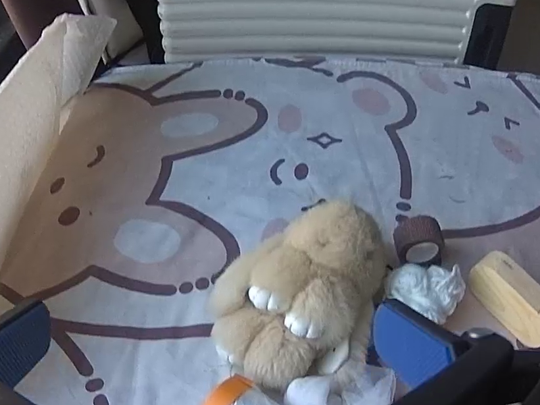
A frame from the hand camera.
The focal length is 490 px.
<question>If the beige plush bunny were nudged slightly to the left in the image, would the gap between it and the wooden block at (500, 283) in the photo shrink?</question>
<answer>no</answer>
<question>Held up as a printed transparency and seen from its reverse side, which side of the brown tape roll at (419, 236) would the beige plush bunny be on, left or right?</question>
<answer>right</answer>
